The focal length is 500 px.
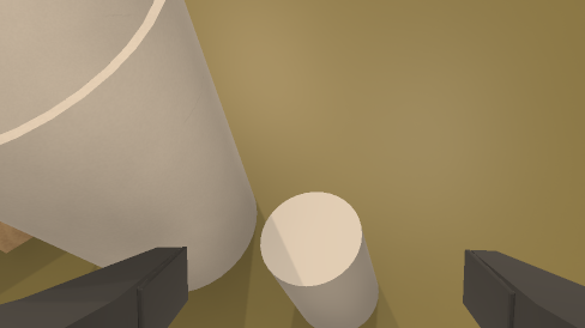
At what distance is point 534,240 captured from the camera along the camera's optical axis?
0.180 metres

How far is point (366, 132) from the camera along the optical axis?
22.7 centimetres

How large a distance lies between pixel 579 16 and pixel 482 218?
0.121 m

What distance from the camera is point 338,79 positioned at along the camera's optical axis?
9.80 inches

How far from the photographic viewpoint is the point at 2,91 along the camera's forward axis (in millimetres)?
175

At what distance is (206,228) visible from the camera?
17.3cm

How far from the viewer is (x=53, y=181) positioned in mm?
120

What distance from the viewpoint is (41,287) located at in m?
0.222

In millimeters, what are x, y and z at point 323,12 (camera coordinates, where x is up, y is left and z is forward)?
(85, -17, 281)

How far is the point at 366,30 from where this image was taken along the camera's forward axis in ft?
0.867

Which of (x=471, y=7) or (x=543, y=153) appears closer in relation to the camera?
(x=543, y=153)

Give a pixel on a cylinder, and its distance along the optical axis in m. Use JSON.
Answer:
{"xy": [321, 261], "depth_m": 0.144}

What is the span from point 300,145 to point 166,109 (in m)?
0.109

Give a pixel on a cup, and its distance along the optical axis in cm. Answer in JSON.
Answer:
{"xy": [104, 139], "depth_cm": 11.8}

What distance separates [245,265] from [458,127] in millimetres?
109

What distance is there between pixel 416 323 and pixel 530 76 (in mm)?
125

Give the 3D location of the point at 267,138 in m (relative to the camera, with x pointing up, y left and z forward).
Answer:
(0.012, 0.012, 0.239)
